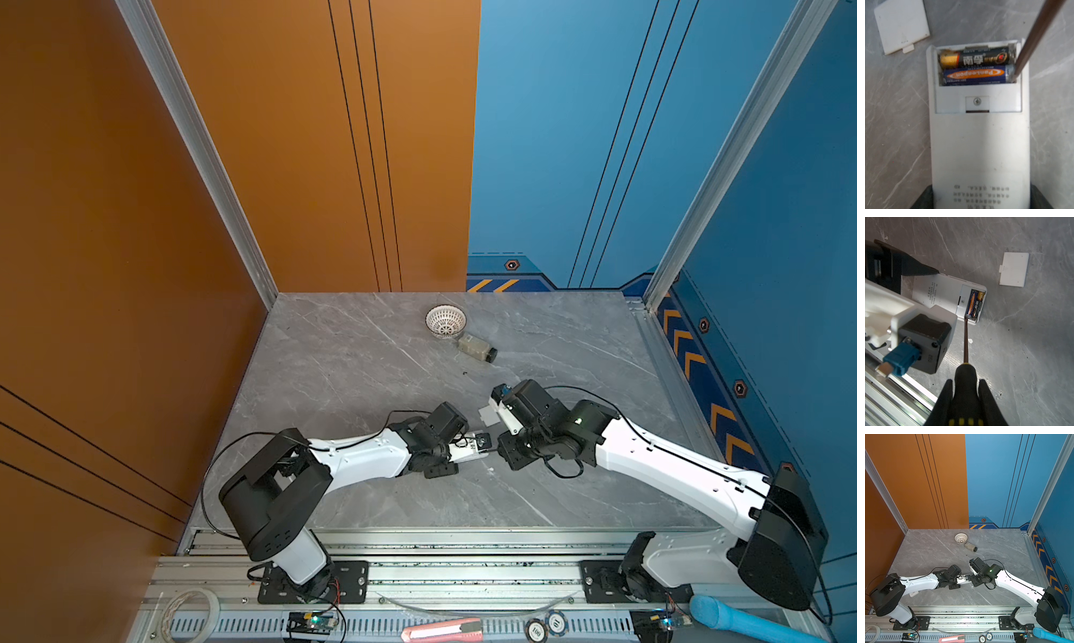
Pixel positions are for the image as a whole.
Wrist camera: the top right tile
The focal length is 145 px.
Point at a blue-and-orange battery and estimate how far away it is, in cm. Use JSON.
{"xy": [974, 75], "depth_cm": 8.4}
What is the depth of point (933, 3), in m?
0.112
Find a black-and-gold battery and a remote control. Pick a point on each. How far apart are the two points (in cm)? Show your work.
Black-and-gold battery: pixel (976, 58), depth ~ 8.4 cm
Remote control: pixel (979, 152), depth ~ 8.1 cm
Difference in the image plane ~ 5.0 cm
Depth difference = 8.4 - 8.1 = 0.3 cm
Distance = sqrt(difference in the image plane**2 + depth difference**2) = sqrt(5.0**2 + 0.3**2) = 5.0 cm
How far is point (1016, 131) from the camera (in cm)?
7.8
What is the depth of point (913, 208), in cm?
7.2
